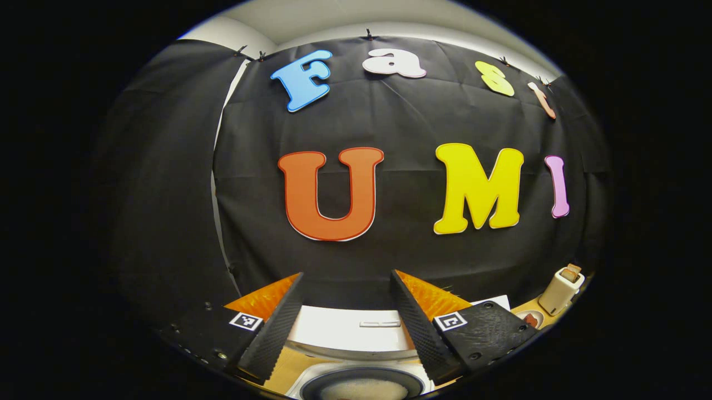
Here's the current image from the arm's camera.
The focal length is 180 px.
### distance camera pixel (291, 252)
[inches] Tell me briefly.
From the viewpoint of this photo, pixel (291, 252) is 18.7 in away.

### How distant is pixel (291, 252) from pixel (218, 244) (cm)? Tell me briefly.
As the crow flies, pixel (218, 244) to pixel (291, 252) is 29.0 cm.

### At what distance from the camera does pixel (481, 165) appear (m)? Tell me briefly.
From where the picture was taken, pixel (481, 165) is about 0.391 m away.

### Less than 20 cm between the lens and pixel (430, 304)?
yes

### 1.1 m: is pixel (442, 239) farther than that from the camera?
no

